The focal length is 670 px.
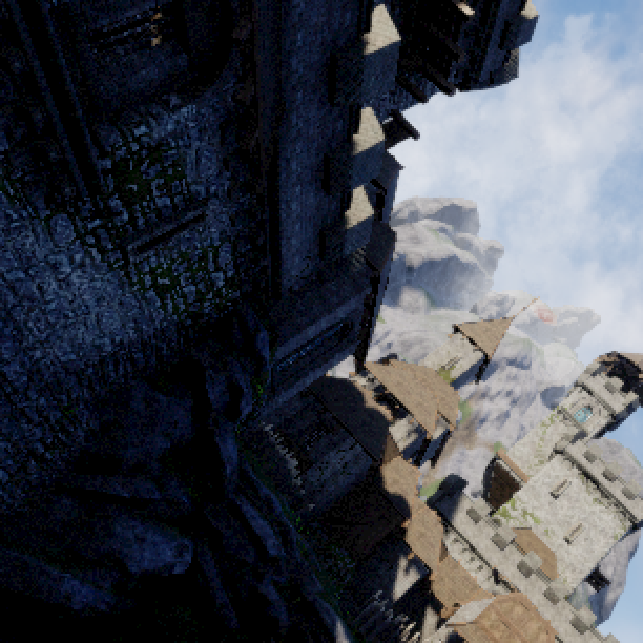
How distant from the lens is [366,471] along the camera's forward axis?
36.4 meters

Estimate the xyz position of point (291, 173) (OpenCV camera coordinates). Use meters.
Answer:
(-0.66, -3.76, 18.44)

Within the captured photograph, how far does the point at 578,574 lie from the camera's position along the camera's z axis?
56582 millimetres

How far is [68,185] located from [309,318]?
41.5 feet

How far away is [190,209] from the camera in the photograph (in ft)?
57.1

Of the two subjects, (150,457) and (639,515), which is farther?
(639,515)

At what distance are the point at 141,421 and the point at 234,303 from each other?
180 inches

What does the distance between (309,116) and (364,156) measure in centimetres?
233

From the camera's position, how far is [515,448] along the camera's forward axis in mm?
66182

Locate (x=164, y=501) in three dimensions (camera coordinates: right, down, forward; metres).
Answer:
(-5.01, 6.00, 22.59)

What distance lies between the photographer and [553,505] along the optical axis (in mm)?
60193

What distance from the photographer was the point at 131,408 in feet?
68.8

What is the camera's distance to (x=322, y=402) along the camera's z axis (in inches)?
1419

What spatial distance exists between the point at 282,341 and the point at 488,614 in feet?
72.9

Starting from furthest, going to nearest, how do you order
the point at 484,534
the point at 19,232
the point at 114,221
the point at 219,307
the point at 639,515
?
the point at 639,515 > the point at 484,534 > the point at 219,307 > the point at 114,221 > the point at 19,232

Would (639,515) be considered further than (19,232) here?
Yes

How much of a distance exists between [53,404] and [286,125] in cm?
949

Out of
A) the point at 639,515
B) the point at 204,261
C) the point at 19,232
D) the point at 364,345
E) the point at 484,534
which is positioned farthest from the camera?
the point at 639,515

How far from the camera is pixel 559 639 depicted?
4851 cm

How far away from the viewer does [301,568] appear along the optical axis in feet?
91.1

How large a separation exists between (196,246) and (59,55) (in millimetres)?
7077

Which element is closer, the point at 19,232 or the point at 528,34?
the point at 19,232

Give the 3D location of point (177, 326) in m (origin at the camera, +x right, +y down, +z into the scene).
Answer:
(-4.04, 0.28, 20.57)
